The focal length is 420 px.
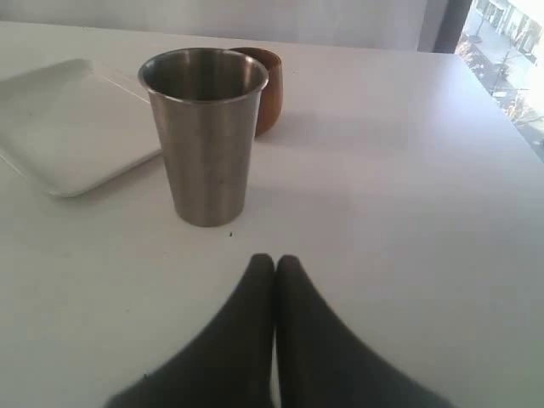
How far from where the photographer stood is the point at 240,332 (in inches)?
3.05

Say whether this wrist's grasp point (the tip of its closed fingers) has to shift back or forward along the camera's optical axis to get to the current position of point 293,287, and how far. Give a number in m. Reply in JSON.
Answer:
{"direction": "back", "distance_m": 0.024}

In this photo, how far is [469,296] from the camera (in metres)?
0.304

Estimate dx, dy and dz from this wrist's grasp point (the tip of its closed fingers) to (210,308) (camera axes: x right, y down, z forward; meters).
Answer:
(-0.043, 0.049, 0.165)

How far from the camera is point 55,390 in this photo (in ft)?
0.777

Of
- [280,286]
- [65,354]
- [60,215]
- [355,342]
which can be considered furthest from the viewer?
[60,215]

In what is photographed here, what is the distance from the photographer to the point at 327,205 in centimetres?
37.7

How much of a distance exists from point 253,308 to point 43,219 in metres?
0.317

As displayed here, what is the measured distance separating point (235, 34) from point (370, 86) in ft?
0.911

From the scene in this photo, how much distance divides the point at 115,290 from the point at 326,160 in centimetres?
24.1

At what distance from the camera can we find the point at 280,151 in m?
0.445

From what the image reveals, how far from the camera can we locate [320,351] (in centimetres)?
7.2

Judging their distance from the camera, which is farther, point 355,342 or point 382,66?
point 382,66

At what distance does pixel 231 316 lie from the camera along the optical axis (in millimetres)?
83

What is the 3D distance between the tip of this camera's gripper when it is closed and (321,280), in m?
0.195

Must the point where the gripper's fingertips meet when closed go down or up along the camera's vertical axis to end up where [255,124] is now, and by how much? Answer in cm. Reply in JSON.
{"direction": "up", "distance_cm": 8.0}

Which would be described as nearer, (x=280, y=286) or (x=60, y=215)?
(x=280, y=286)

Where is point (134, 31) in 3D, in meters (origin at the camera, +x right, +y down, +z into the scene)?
(-0.243, -0.278, 0.753)

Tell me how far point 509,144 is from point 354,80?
223mm

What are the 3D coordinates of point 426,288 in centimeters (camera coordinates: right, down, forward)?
(11.3, 7.4, 30.8)

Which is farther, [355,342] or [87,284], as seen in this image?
[87,284]

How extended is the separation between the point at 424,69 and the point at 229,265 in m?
0.494

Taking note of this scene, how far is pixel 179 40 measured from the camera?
0.708 meters

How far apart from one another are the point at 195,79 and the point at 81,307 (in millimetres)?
185

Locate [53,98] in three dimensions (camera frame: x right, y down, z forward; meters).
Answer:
(-0.264, -0.107, 0.512)

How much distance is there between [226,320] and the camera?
82mm

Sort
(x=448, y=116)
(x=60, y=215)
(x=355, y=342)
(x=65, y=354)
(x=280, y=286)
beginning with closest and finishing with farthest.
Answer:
(x=355, y=342), (x=280, y=286), (x=65, y=354), (x=60, y=215), (x=448, y=116)
